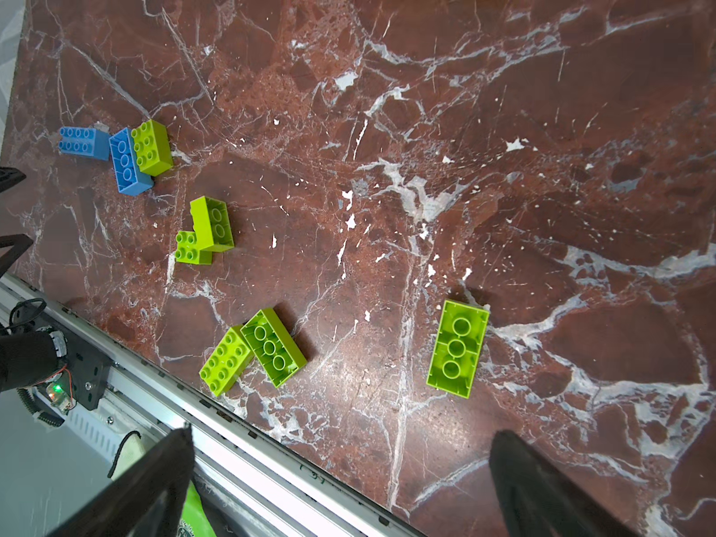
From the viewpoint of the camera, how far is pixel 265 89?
1.008ft

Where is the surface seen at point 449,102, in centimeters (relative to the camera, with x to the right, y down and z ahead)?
(7.5, -12.9, 25.9)

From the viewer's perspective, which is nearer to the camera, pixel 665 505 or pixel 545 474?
pixel 545 474

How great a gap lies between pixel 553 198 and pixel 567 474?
192 millimetres

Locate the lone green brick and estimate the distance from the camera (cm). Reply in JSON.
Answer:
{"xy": [458, 348], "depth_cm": 24.0}

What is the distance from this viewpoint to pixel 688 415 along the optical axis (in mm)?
218

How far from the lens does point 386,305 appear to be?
10.76 inches

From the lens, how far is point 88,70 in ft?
1.254

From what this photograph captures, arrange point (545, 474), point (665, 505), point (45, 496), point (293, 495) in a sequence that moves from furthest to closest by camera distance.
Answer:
point (45, 496)
point (293, 495)
point (665, 505)
point (545, 474)

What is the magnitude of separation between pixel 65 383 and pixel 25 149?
1.094 ft

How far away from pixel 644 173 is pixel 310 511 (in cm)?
38.1

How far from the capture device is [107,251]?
1.223 feet

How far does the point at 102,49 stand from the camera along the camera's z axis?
0.374 meters

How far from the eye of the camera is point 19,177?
0.288 metres

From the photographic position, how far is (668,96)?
0.222 metres

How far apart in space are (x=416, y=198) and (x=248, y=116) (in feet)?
0.645

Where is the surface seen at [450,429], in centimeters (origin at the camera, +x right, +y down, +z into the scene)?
(7.6, 12.6, 25.8)

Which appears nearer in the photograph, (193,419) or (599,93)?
(599,93)
